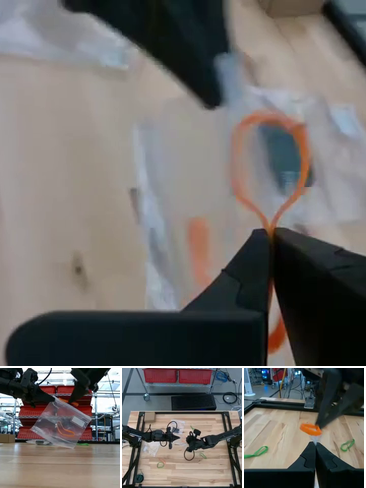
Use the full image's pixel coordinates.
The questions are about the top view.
[INFO] the surface at (363, 188) vs the surface at (240, 21) closest: The surface at (363, 188).
[INFO] the surface at (114, 158) depth value: 30.3 cm.
[INFO] depth to the bag at (338, 174): 33.4 cm.
[INFO] the surface at (227, 209) ↔ the surface at (263, 290) distance: 23.0 cm.
